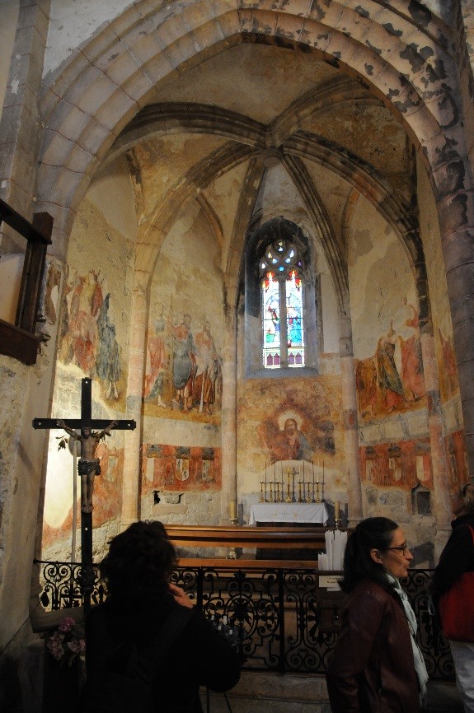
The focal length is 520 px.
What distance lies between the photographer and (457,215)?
512 cm

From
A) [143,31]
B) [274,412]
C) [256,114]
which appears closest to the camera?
[143,31]

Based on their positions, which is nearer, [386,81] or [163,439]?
[386,81]

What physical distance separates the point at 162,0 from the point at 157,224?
482cm

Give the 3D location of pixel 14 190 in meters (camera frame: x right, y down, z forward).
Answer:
(-2.20, -1.64, 5.14)

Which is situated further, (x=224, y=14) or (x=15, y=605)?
(x=224, y=14)

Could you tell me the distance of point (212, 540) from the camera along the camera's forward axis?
27.0ft

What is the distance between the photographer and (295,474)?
12.0 m

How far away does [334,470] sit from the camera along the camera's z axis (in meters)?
11.8

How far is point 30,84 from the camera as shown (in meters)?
5.54

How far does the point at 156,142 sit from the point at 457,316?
7.37 meters

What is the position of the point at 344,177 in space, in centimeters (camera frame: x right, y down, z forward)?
(212, -356, 1032)

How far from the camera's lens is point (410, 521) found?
30.8 feet

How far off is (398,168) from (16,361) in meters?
8.37

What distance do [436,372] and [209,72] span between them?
629 centimetres

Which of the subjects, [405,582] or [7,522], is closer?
[7,522]

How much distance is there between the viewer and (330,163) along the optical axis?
10289mm

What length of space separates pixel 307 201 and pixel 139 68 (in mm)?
6634

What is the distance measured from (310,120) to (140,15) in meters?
4.10

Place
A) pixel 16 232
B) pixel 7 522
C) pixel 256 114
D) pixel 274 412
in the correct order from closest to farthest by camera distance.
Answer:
pixel 7 522, pixel 16 232, pixel 256 114, pixel 274 412

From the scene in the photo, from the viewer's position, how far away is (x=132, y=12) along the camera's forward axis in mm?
6012

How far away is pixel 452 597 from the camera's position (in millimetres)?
3146

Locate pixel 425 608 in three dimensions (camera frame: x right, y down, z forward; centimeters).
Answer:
(173, 231, 477)
